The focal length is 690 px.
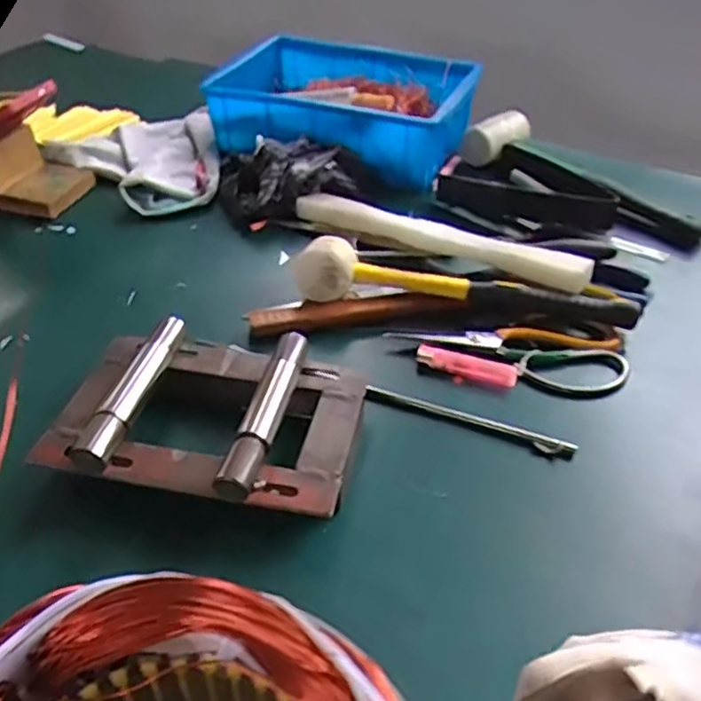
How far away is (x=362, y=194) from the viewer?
0.74 meters

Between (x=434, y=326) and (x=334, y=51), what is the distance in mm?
515

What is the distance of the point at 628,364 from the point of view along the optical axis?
1.792 ft

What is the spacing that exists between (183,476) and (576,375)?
0.31 metres

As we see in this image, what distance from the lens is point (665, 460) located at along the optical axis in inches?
18.73

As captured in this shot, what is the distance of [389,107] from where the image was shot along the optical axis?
750 millimetres

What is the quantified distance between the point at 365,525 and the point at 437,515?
49 mm

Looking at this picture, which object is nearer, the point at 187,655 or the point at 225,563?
the point at 187,655

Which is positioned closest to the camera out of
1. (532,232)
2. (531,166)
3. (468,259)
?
(468,259)

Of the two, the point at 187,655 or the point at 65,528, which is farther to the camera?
the point at 65,528

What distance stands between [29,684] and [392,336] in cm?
40.4

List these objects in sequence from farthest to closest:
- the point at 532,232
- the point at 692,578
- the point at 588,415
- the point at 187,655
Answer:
1. the point at 532,232
2. the point at 588,415
3. the point at 692,578
4. the point at 187,655

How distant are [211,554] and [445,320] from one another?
10.98 inches

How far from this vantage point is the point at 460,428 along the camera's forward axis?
1.633 feet

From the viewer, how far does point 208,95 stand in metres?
0.80

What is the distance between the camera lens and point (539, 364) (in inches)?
21.47

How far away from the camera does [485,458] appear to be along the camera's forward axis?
477 mm

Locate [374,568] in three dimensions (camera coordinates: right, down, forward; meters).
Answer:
(0.014, 0.128, 0.405)

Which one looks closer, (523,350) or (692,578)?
(692,578)

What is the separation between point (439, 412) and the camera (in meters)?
0.51

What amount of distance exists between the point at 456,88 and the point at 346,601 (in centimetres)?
70.4

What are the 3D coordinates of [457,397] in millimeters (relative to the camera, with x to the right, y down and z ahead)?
(80, 36, 514)

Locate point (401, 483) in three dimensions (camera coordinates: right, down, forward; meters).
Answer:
(0.034, 0.088, 0.457)
